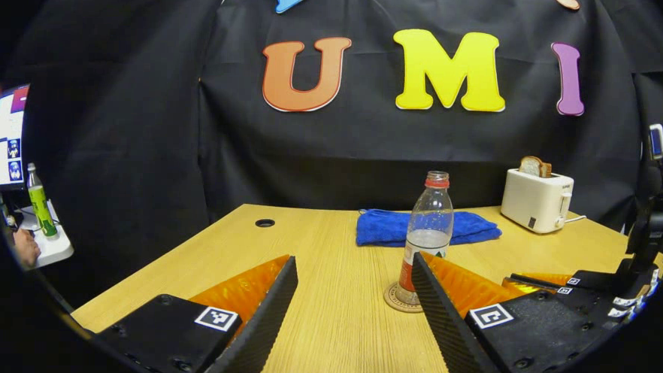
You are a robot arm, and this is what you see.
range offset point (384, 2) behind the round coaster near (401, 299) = 257 mm
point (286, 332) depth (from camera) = 231 mm
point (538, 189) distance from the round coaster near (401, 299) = 424 mm
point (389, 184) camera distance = 637 mm
